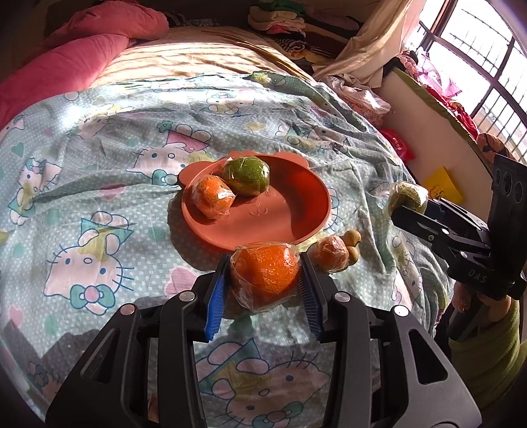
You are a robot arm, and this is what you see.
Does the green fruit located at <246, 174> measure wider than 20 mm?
Yes.
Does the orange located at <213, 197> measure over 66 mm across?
No.
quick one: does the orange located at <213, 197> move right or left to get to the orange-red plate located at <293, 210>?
Right.
